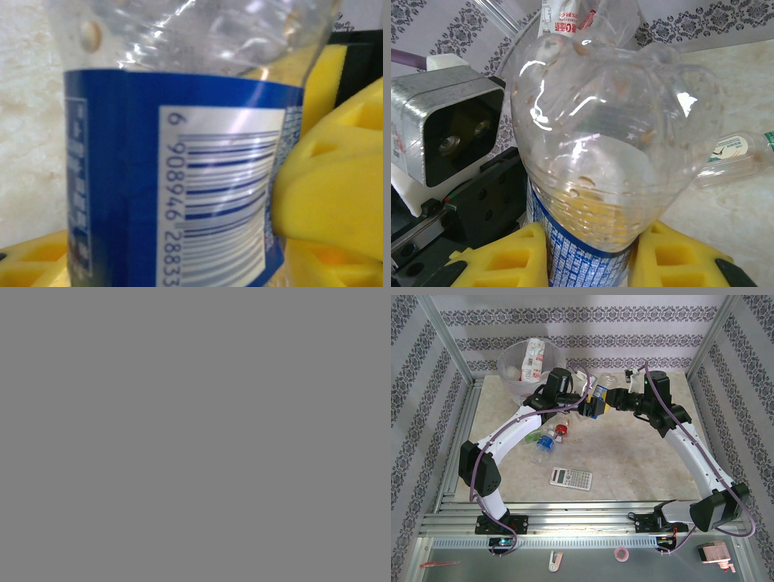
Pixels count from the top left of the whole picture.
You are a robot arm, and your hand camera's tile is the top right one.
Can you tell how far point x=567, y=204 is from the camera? I'd estimate 7.1 centimeters.
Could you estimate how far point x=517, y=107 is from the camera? Close to 8.1 centimeters.
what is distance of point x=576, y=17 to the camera Estimated at 36.8 centimeters.
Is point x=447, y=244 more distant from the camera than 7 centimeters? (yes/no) Yes
